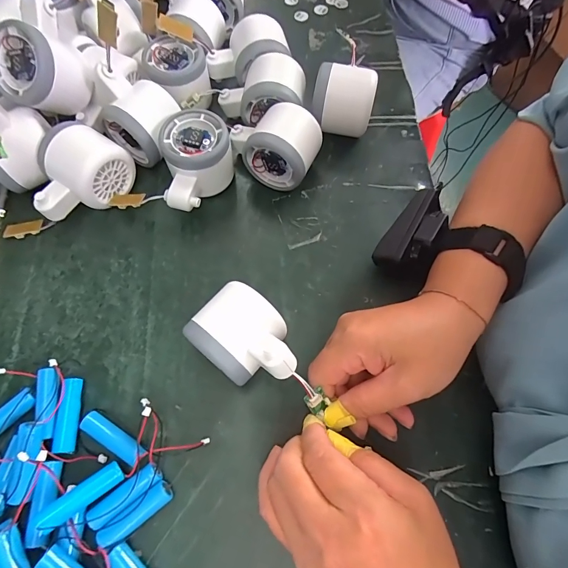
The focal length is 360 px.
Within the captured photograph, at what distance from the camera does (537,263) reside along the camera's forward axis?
0.248 metres

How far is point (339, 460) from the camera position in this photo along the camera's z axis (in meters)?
0.197

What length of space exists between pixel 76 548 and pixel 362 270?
28.0cm

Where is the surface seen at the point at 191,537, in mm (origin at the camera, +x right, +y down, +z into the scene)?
(-63, 171, 240)

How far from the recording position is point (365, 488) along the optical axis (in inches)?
7.17

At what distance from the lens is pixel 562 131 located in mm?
250

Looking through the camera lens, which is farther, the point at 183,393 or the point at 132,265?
the point at 132,265

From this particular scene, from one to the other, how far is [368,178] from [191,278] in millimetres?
195

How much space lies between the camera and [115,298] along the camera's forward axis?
0.299 meters

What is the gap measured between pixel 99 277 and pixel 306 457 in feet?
0.740

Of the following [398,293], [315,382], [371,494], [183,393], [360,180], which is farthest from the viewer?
[360,180]

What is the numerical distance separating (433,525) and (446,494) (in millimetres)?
76

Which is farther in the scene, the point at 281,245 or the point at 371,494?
the point at 281,245

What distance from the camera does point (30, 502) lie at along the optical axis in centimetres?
23.3

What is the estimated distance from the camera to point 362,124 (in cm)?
34.2

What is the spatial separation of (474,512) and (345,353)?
0.482ft

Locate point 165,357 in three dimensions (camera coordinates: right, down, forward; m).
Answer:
(-0.094, 0.058, 0.283)

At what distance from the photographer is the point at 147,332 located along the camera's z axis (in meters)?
0.290

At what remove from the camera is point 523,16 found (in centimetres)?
59.1

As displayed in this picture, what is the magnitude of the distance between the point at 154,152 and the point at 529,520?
38.1 cm

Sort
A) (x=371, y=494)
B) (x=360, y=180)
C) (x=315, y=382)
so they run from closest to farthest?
1. (x=371, y=494)
2. (x=315, y=382)
3. (x=360, y=180)

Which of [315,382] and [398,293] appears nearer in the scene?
[315,382]

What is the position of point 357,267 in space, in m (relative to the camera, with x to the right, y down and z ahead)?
(0.065, -0.014, 0.314)
